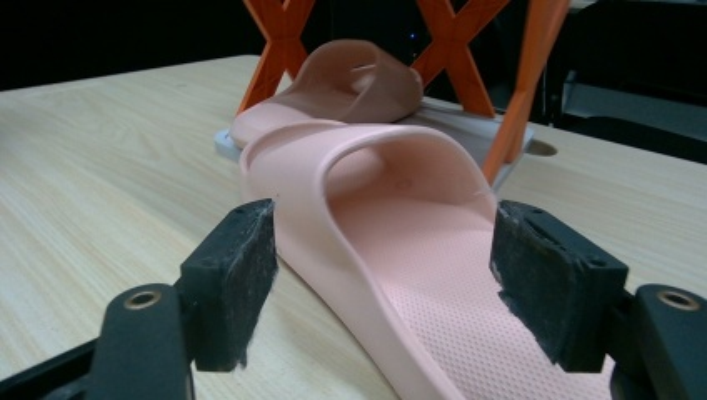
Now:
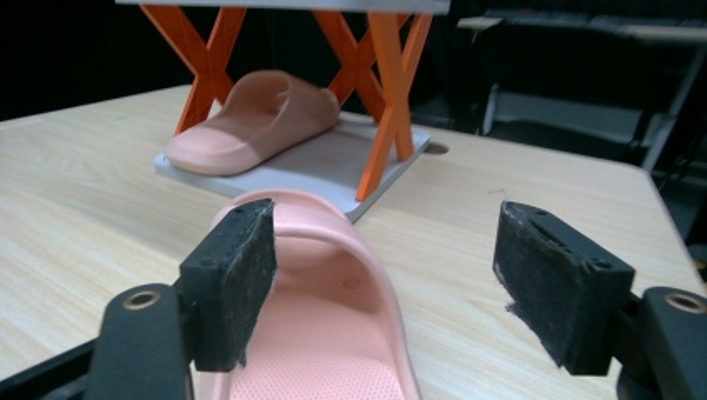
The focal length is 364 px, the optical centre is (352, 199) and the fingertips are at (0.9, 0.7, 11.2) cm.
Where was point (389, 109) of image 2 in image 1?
[519, 98]
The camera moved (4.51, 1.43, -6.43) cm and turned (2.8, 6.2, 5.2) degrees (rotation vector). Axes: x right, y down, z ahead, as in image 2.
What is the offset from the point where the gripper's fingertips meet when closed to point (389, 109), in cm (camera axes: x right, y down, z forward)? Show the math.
Same point in image 1: (519, 98)
Lens distortion: small
Corrected for the turn = (519, 98) rotated by (-2.8, -6.2, -5.2) degrees = (463, 108)
Shift in x = 463 - 389 = 74 px
Pixels from centre = 463 - 352 = 111 px
Depth = (focal length * move right - pixels from centre * move ahead) / shift = (364 * 4.51 - 111 * (-6.43)) / 74 = (1641.64 - (-713.73)) / 74 = 2355.37 / 74 = 31.8 cm
Right of the camera = (x - centre x) * depth / focal length = (389 - 352) * 31.8 / 364 = 3.2 cm
Down from the camera = (y - centre y) * depth / focal length = (109 - 199) * 31.8 / 364 = -7.9 cm
From the fingertips = (right, down, depth) - fingertips = (3.2, -7.9, 31.8) - (0.9, 0.7, 11.2) = (2.3, -8.6, 20.6) cm
Between the fingers? no
